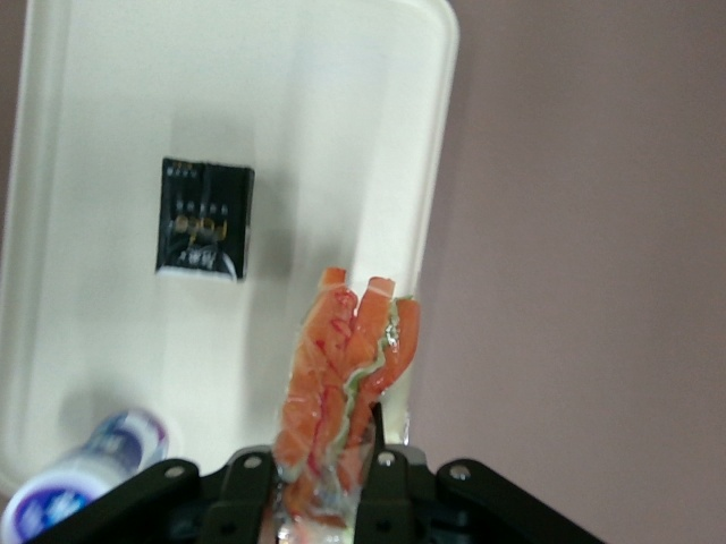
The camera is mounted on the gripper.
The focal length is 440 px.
- pixel of the small black square packet: (204, 231)
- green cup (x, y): Green cup not visible.
- the point at (699, 154) z-depth (cm): 34.0
- sandwich (x, y): (346, 385)
